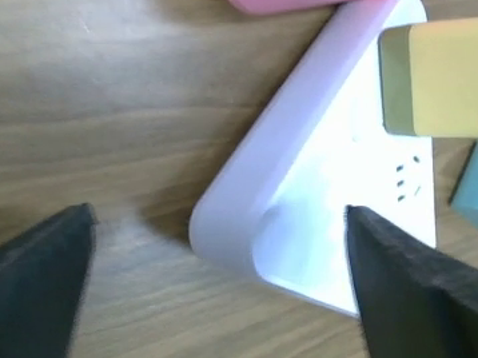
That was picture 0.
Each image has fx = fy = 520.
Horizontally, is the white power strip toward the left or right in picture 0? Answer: right
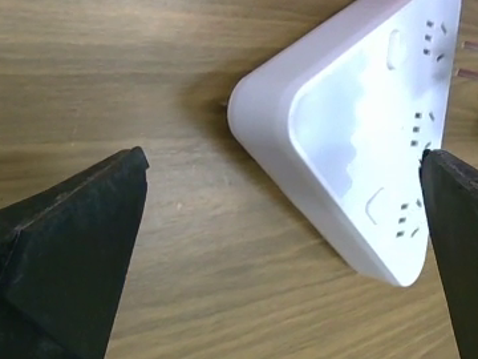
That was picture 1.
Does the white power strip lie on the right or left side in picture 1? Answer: right
